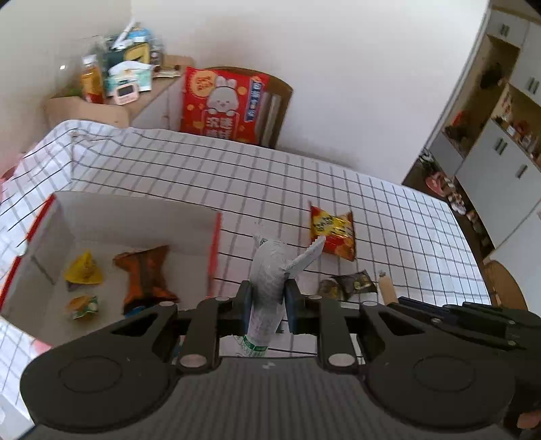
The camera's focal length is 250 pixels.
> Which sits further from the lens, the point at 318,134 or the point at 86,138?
the point at 318,134
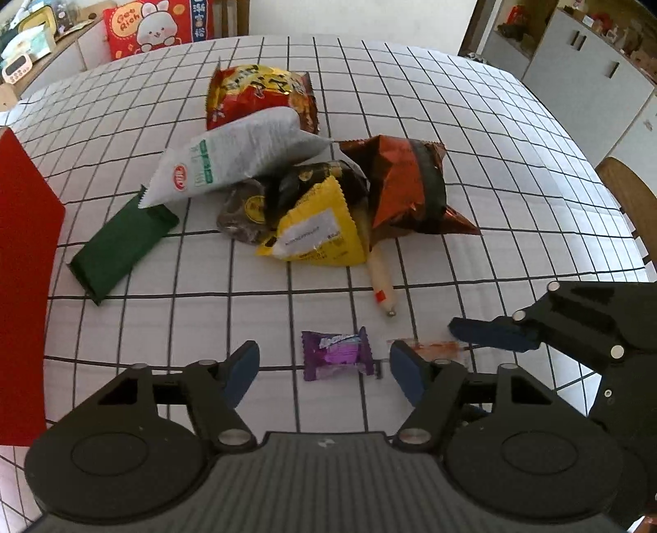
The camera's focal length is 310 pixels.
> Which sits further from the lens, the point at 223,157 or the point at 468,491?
the point at 223,157
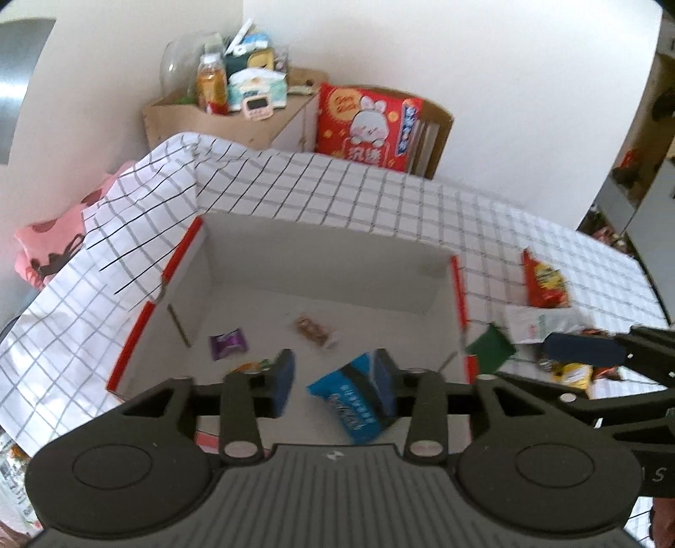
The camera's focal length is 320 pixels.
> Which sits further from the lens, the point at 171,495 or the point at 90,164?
the point at 90,164
